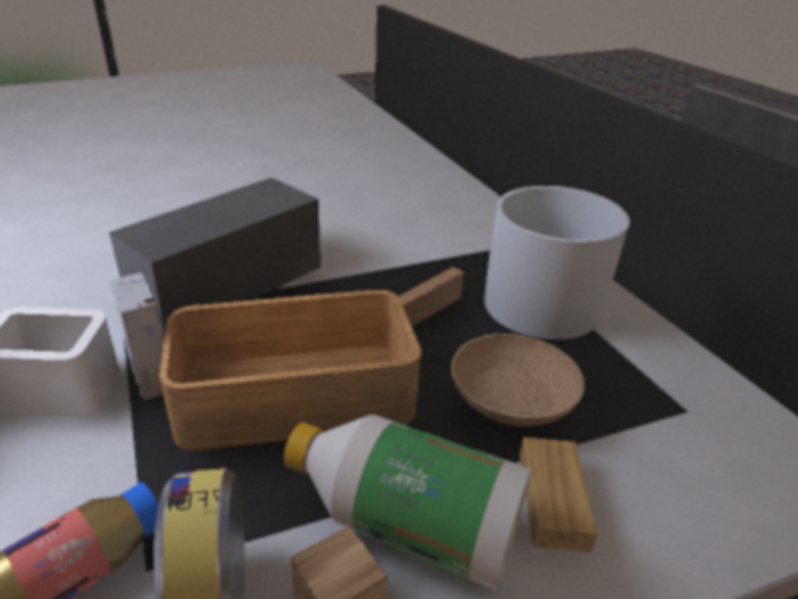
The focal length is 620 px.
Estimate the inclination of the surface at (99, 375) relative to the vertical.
0 deg
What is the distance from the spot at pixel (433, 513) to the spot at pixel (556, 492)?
4.1 inches
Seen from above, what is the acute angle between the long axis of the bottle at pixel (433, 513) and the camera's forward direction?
69 deg
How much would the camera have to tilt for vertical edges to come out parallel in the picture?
33 deg
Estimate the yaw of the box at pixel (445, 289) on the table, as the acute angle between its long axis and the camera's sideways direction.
47 deg
